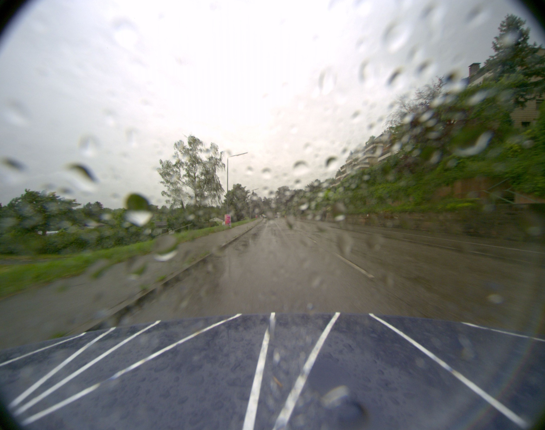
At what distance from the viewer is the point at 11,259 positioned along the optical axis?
17.1m

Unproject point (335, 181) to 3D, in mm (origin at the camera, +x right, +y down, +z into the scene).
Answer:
(20614, -11983, 64142)

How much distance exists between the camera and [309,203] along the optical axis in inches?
1994

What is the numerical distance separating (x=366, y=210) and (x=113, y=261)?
2035 centimetres

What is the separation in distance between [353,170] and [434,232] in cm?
4084

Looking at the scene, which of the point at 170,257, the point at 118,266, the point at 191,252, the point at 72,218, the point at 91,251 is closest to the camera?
the point at 118,266

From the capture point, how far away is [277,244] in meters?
10.8

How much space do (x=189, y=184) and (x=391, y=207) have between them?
84.2 ft

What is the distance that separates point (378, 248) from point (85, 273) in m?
10.6

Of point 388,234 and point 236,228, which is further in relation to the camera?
point 236,228

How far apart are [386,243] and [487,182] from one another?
22.9ft

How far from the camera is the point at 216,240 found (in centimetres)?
1229

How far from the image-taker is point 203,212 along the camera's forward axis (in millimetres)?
31664

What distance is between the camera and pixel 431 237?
10543 millimetres

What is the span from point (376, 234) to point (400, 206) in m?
4.49

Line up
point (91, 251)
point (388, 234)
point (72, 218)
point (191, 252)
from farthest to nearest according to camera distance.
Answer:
point (72, 218), point (91, 251), point (388, 234), point (191, 252)

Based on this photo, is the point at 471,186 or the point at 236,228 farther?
the point at 236,228

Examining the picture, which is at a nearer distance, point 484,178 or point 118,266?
point 118,266

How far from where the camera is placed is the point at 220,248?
30.9 ft

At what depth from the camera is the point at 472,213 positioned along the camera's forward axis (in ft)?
30.6

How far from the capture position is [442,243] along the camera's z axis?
878 cm

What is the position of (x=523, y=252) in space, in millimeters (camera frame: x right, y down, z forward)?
(8638, 1226, 6603)

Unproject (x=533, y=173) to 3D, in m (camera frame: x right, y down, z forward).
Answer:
(11.67, -1.97, 8.59)
